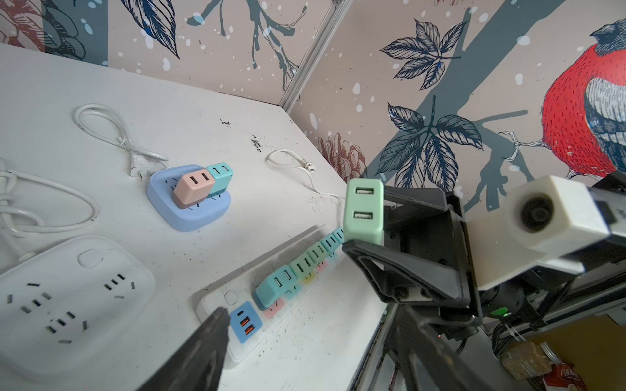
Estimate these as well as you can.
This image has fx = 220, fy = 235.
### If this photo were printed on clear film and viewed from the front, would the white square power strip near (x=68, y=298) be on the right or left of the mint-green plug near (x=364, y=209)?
left

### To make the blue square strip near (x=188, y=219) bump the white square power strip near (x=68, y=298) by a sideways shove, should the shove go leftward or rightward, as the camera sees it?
leftward

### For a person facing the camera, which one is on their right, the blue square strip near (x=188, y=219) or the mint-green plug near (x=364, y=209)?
the blue square strip

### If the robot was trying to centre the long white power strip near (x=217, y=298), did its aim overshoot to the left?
no

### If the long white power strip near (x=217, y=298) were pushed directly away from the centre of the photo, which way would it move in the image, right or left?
left

